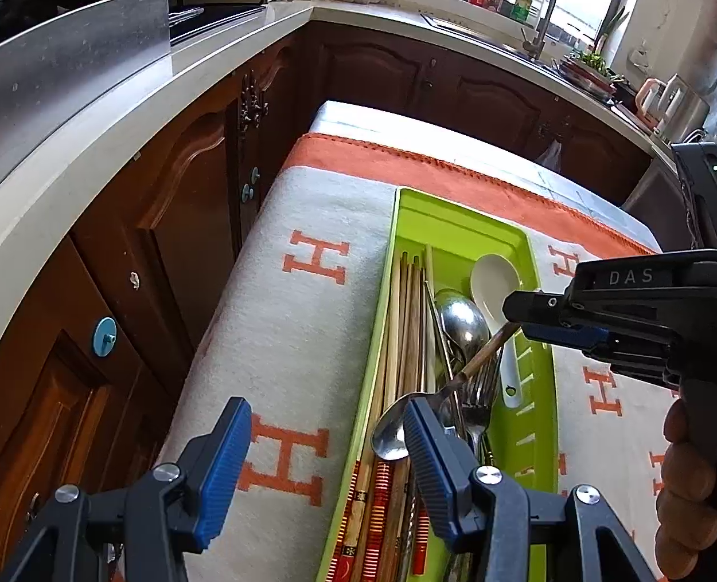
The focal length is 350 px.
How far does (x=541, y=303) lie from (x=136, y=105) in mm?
297

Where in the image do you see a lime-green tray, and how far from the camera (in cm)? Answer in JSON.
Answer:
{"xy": [463, 211], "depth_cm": 27.1}

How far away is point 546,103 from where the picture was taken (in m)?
0.777

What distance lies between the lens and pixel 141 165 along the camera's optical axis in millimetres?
257

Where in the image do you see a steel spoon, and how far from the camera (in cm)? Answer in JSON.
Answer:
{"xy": [463, 319], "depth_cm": 23.8}

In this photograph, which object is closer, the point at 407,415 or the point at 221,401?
the point at 407,415

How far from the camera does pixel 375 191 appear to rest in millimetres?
331

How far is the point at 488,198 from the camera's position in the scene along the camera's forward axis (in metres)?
0.376

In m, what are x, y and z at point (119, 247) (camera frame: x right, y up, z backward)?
(-0.206, 0.042, -0.255)

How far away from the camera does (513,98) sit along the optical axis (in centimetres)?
79.2

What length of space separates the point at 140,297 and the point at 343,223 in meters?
0.220

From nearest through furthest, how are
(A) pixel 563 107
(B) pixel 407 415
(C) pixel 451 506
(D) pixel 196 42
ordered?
(C) pixel 451 506, (B) pixel 407 415, (D) pixel 196 42, (A) pixel 563 107

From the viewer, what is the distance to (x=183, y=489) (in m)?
0.066

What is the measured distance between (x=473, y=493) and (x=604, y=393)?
0.263 meters

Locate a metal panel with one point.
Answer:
[10, 102]

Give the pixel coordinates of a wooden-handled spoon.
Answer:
[483, 357]

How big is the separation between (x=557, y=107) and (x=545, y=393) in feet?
3.100

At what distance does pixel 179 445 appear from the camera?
0.540 feet

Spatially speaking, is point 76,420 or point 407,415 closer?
point 407,415

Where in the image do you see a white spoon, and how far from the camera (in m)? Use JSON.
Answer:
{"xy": [494, 279], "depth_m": 0.266}

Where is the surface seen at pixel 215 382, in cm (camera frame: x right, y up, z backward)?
(-8.3, -5.3, -18.8)

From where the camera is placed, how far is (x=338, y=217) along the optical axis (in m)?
0.296
